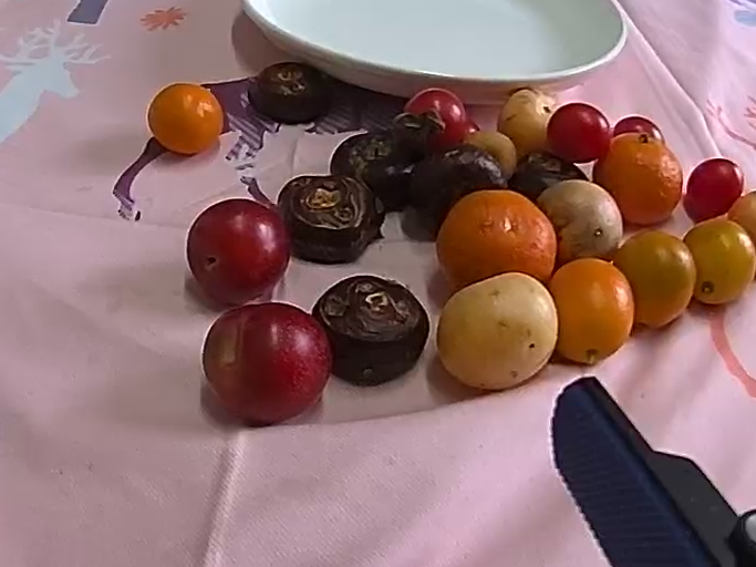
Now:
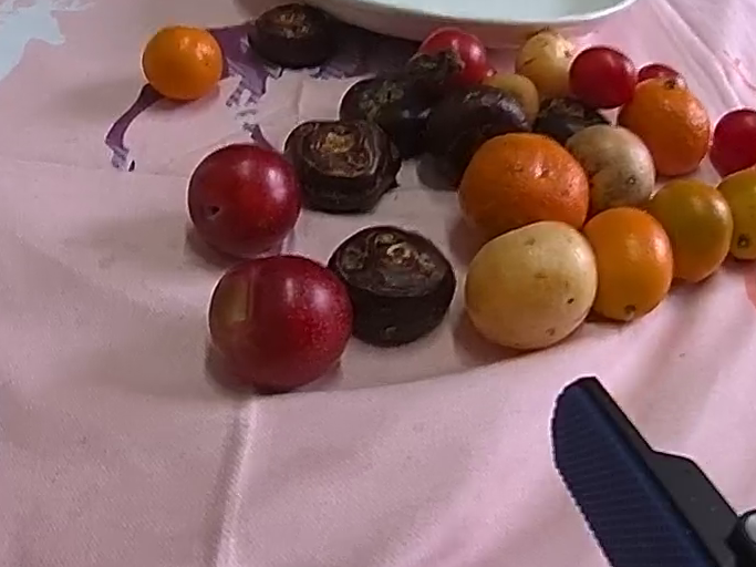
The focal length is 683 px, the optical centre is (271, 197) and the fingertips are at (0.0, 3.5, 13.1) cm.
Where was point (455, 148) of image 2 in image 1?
[435, 203]
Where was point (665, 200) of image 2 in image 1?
[631, 251]
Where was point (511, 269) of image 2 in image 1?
[476, 318]
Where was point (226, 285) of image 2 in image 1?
[218, 330]
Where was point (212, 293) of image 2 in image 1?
[206, 337]
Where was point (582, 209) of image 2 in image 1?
[549, 261]
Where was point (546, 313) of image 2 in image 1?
[508, 358]
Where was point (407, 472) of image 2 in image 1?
[376, 498]
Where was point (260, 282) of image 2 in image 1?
[249, 328]
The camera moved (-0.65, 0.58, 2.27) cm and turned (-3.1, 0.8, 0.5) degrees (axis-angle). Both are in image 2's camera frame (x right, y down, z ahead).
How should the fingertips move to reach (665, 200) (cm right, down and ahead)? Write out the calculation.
Match in image 1: (631, 251)
Lens distortion: too large to triangulate
Depth by eye ≈ 21.2 cm
Right of the camera ≈ 13.9 cm
Down from the camera ≈ 0.1 cm
Offset = (right, down, depth) - fingertips = (13.9, 0.1, 21.2) - (0.0, 3.5, 13.1) = (13.9, -3.4, 8.1) cm
Between the fingers? no
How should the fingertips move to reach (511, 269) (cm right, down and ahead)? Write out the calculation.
Match in image 1: (476, 318)
Lens distortion: small
Corrected for the turn = (476, 318) rotated by (3.1, -0.8, -0.5) degrees = (465, 278)
Disparity in x = 465 - 511 = -46 px
Pixels from centre = 465 - 271 = 194 px
Depth = (focal length × move right - pixels from centre × move ahead) / disparity = (683 × (-0.65) - 194 × 2.27) / (-46) = (-443.95 - 440.38) / (-46) = -884.33 / (-46) = 19.2 cm
Right of the camera ≈ 7.1 cm
Down from the camera ≈ 2.1 cm
Offset = (right, down, depth) - fingertips = (7.1, 2.1, 19.2) - (0.0, 3.5, 13.1) = (7.1, -1.4, 6.1) cm
Between the fingers? no
